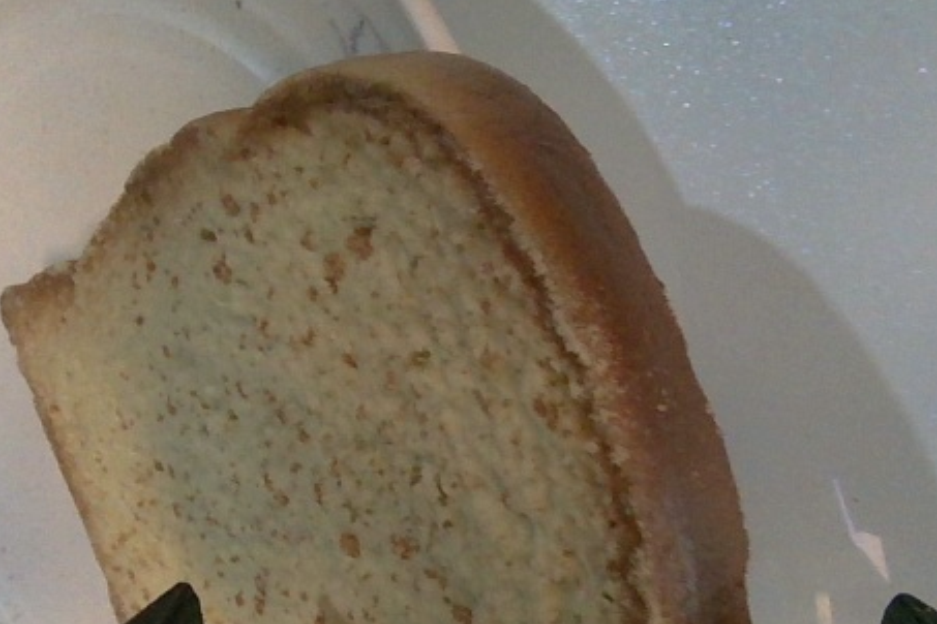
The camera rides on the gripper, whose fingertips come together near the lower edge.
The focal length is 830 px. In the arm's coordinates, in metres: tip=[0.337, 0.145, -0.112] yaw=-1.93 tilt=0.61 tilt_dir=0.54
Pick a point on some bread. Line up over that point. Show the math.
Bread: at (358, 372)
Spot straight below the gripper: (535, 619)
Offset right in the picture ≈ -0.022 m
Offset up in the picture ≈ 0.029 m
Picture right, in the arm's axes = (cos(yaw), sin(yaw)) = (cos(-1.93), sin(-1.93)) = (-0.352, -0.936)
Picture up, in the arm's axes = (-sin(yaw), cos(yaw)) = (0.936, -0.352)
Move = offset right * picture right + offset up * picture up = -0.022 * (-0.352, -0.936) + 0.029 * (0.936, -0.352) = (0.035, 0.010) m
Target = tip + move = (0.337, 0.145) + (0.035, 0.010) = (0.372, 0.155) m
Distance to move = sqrt(0.035^2 + 0.010^2) = 0.036 m
Lined up already (within 0.02 m)? 0.036 >= 0.02, so no
